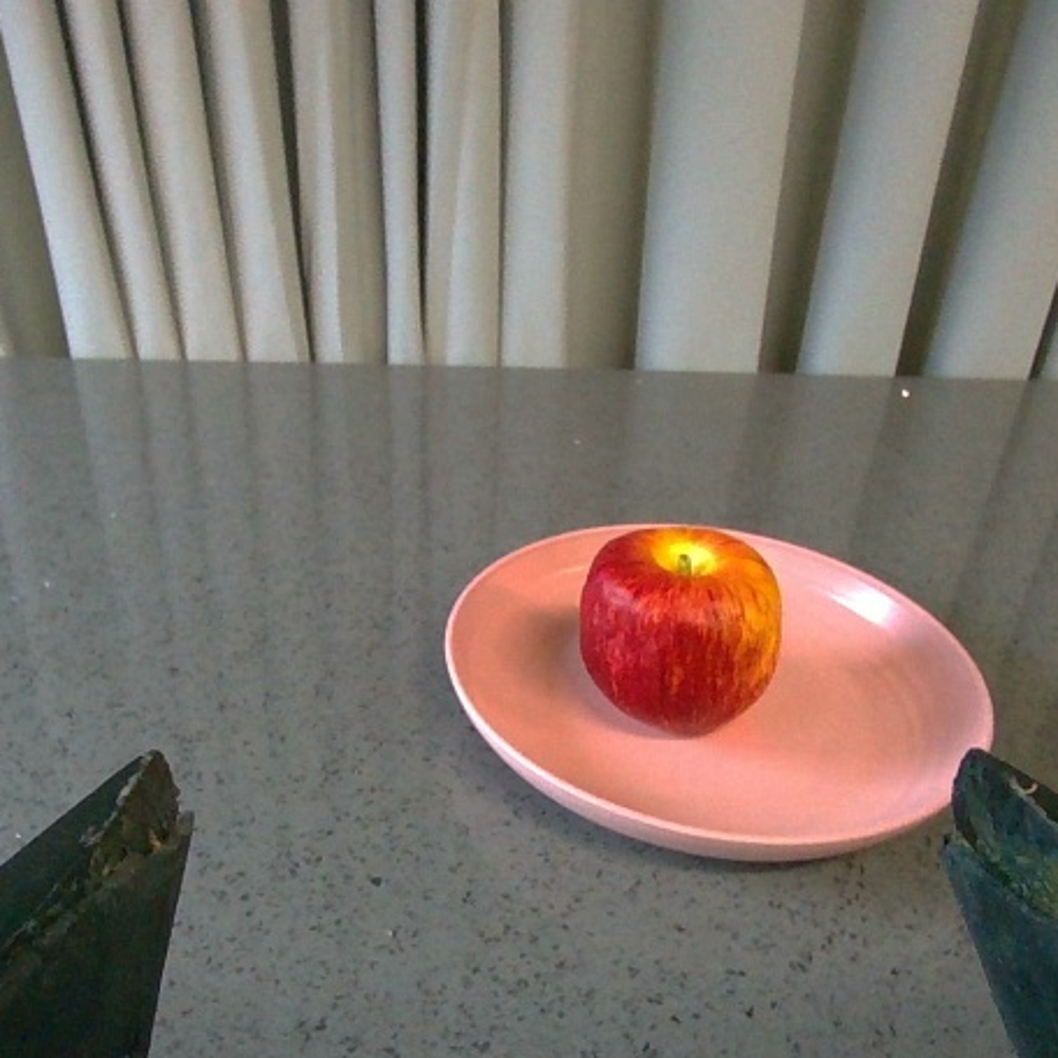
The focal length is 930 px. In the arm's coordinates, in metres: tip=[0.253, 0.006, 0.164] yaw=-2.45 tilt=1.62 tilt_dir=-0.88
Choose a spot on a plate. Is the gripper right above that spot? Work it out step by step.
Plate: at (861, 743)
Where the gripper would land: below the image
Error right in the image ≈ 0.138 m
Error up in the image ≈ 0.183 m
Image right, in the arm's axes = (cos(yaw), sin(yaw)) = (cos(-2.45), sin(-2.45)) = (-0.770, -0.638)
Image up, in the arm's axes = (-sin(yaw), cos(yaw)) = (0.638, -0.770)
Move = error right × image right + error up × image up = 0.138 × (-0.770, -0.638) + 0.183 × (0.638, -0.770) = (0.010, -0.229) m
Target = tip + move = (0.253, 0.006) + (0.010, -0.229) = (0.263, -0.223) m
Length of the move = √(0.010² + (-0.229)²) = 0.229 m
Lined up (within 0.02 m)? 0.229 ≥ 0.02, so no
